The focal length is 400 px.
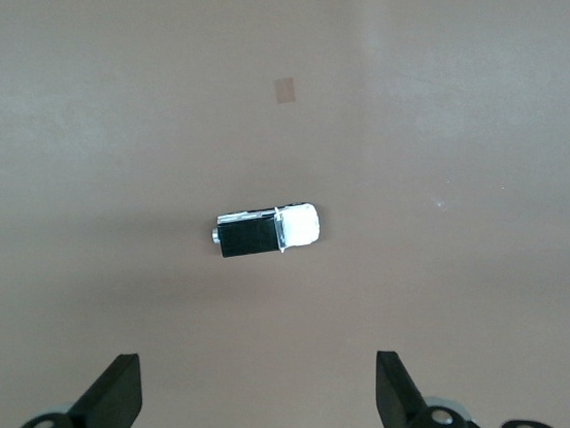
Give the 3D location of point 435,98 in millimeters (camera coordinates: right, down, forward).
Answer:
(186, -143, 491)

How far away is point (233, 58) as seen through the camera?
19.42 inches

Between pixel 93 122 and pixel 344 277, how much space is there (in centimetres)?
38.5

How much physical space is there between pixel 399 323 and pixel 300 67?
14.10 inches

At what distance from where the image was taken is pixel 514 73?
0.483 m

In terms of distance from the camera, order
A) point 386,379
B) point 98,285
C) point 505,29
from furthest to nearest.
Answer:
point 98,285, point 505,29, point 386,379

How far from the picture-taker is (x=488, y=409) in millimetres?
551

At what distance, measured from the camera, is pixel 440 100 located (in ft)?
1.613

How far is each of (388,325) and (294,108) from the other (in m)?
0.312

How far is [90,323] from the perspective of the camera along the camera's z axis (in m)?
0.555

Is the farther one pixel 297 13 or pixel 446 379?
pixel 446 379

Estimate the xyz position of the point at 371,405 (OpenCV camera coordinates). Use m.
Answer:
(0.121, 0.268, 0.558)

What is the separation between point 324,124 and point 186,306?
30.6 cm

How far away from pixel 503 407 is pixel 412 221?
0.296 metres

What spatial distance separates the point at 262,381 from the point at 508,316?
0.346 meters

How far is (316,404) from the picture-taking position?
56.1 centimetres

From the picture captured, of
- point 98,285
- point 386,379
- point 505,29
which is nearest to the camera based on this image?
point 386,379

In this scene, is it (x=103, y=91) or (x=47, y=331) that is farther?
(x=47, y=331)

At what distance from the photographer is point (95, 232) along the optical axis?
0.534 m

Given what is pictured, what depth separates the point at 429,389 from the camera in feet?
1.806

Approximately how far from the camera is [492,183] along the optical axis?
50.5cm

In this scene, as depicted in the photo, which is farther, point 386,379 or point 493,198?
point 493,198

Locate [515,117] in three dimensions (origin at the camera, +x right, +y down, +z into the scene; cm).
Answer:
(28.7, -12.0, 49.1)
